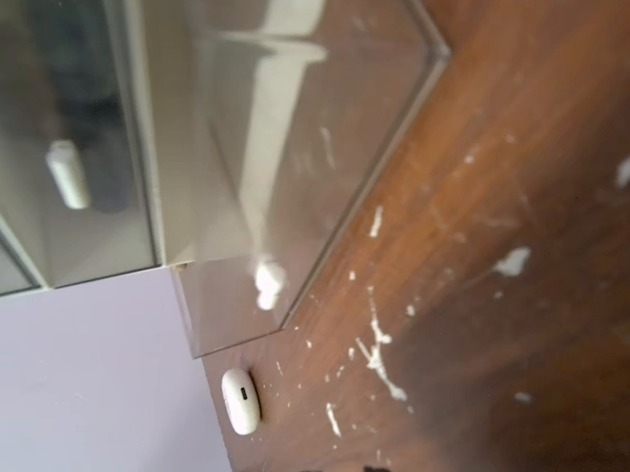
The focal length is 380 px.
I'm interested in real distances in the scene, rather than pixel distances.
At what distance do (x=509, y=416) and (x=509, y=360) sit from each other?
0.012m

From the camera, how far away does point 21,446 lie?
583 millimetres

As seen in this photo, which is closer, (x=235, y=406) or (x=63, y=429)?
(x=235, y=406)

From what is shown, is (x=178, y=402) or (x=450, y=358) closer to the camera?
(x=450, y=358)

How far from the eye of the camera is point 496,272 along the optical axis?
0.249 feet

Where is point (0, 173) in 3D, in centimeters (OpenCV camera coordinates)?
(-9.2, -1.6, 11.7)

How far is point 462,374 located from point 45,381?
30.20 inches

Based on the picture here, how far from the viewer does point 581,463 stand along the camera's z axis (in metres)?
0.064

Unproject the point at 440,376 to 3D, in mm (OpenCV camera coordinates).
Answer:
(33, 34, 96)

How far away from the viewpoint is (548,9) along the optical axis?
6.2cm

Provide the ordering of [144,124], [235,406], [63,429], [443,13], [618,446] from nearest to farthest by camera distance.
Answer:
[618,446] → [443,13] → [144,124] → [235,406] → [63,429]

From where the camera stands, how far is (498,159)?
0.072 m

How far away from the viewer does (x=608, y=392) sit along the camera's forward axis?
58mm

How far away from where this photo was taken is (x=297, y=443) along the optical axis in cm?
22.6

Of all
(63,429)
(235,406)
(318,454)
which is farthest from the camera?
(63,429)

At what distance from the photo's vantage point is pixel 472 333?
84 mm

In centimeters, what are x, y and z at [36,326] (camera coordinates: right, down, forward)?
(-50.1, 15.6, 68.9)

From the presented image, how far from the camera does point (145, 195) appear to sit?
0.142 metres

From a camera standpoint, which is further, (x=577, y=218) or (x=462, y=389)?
(x=462, y=389)

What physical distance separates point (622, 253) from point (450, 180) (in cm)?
3.6

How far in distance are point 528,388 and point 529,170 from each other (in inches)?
1.56

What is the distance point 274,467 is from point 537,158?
0.305 m

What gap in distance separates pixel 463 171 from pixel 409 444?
0.264ft
